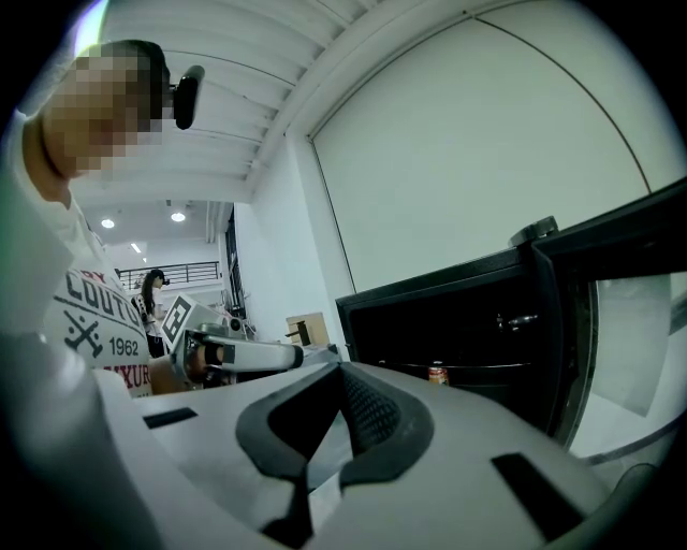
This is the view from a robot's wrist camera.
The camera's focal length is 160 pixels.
### How far back from the lens is the point at column 336, row 241 in cm?
109.5 centimeters

### Estimate how far from the lens the point at column 340, row 241 is. (in cm)
111.5 centimeters

### does the point at column 362, row 190 sit closer to the lens than the can at column 436, row 373 does
no

### For this image, determine the depth of the point at column 261, row 158. (in cm)
139.9 centimeters

### whats closer to the camera the point at column 274, row 216 or the point at column 368, row 173
the point at column 368, row 173

### Judging from the image, how far is the point at column 368, row 173 from the can at column 436, row 373 in cm?
103.4 centimeters

